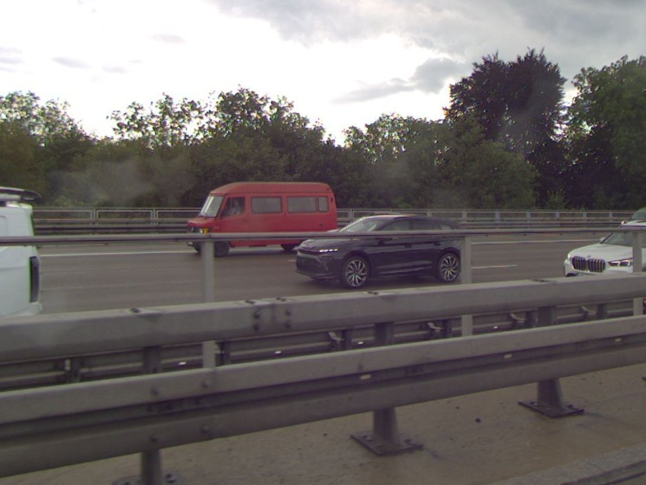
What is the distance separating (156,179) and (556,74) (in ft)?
177

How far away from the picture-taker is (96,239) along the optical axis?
4.38 meters

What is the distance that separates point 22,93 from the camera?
6971 centimetres

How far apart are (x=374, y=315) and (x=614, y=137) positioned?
204 feet

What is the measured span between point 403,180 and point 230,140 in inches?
519

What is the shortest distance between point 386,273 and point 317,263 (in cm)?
247

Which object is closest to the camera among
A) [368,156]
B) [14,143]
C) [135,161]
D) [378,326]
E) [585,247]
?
[378,326]

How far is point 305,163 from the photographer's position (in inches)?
1833

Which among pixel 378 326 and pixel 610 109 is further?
pixel 610 109

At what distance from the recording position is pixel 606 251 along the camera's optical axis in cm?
1426

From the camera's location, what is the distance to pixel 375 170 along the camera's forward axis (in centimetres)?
5453

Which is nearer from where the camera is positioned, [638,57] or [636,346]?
[636,346]

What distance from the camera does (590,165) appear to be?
66.9m

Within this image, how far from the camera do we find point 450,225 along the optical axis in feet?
19.2

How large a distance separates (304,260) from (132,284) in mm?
3899

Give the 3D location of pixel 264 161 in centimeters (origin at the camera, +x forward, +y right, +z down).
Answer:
(4248, -370, -494)

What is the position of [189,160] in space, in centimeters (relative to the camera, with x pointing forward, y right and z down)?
(3985, -794, -468)

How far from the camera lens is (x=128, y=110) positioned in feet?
257

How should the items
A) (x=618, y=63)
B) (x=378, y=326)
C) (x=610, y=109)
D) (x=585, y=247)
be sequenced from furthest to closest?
(x=618, y=63)
(x=610, y=109)
(x=585, y=247)
(x=378, y=326)

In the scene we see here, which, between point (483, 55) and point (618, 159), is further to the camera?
point (483, 55)

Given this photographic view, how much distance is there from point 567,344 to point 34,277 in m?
6.23

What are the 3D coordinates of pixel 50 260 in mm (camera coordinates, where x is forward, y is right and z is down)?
(8351, -3340, 201)

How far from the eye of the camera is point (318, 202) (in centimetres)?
2409
